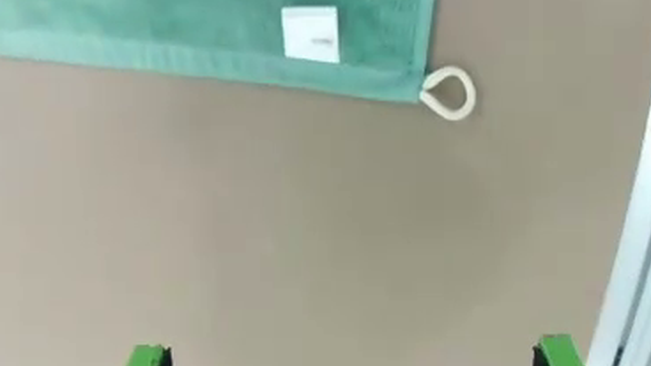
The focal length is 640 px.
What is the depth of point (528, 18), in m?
0.331
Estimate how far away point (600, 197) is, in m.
0.341
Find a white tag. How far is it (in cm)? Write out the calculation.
Position in the image: (310, 27)
Endpoints: (283, 35), (336, 35)
Size in the image = 336 - 283 = 53 px
Physical size ≈ 3.2 cm
Distance from the camera = focal length * physical size / size in the image = 640 * 3.2 / 53 = 38.6 cm
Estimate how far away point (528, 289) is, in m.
0.363
